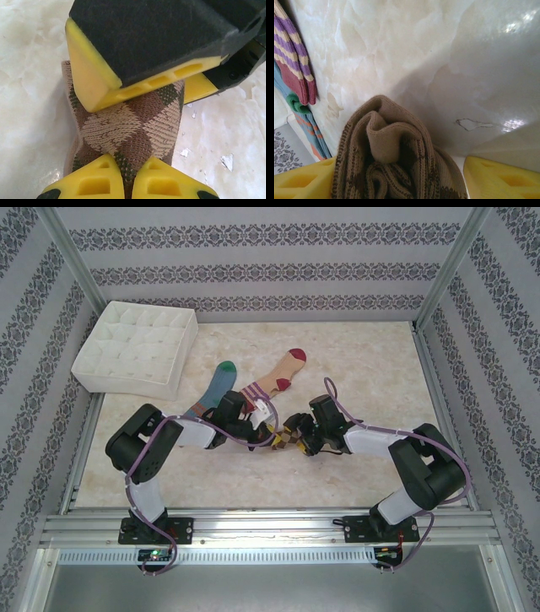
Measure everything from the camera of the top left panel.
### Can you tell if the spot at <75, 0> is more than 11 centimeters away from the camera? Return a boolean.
false

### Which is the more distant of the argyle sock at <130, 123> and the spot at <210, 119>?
the spot at <210, 119>

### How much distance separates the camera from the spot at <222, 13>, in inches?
2.3 inches

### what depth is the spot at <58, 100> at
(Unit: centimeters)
13.9 centimeters

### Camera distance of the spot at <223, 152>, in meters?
0.177 meters

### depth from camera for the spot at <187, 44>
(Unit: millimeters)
57 millimeters

